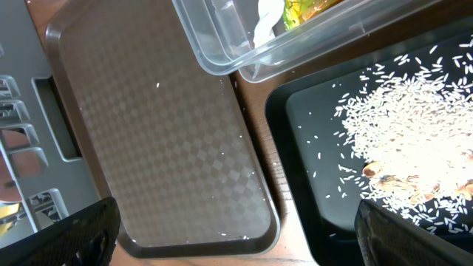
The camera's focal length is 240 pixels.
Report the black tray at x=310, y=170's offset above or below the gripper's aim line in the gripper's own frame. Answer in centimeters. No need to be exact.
Down: 7 cm.
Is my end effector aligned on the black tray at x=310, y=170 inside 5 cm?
no
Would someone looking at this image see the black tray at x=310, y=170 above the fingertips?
Yes.
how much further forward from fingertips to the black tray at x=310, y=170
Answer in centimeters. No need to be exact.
Approx. 14 cm.
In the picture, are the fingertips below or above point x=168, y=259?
Above.
